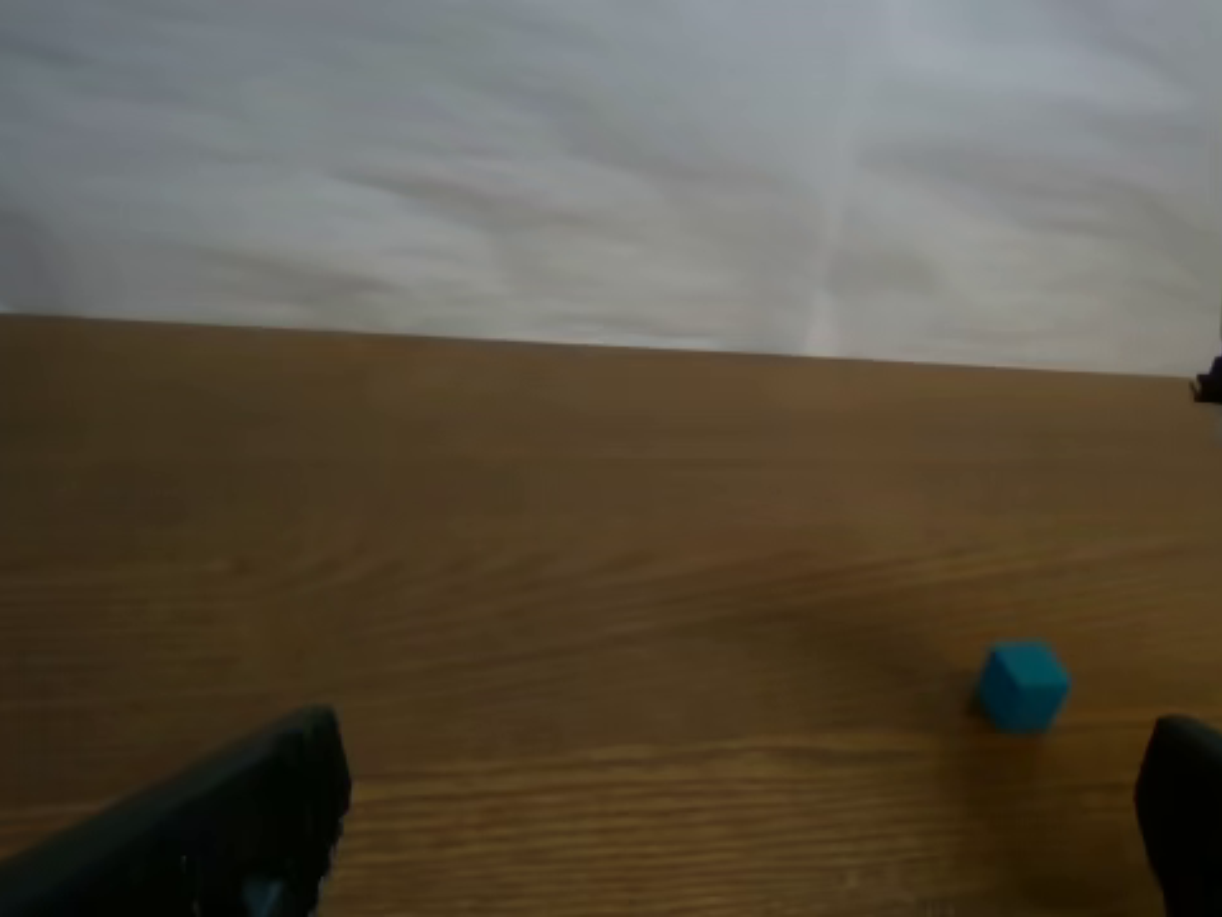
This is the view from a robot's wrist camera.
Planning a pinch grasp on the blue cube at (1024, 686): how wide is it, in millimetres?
That'd be about 39 millimetres.

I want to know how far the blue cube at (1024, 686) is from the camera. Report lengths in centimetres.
Maybe 34.7 centimetres.

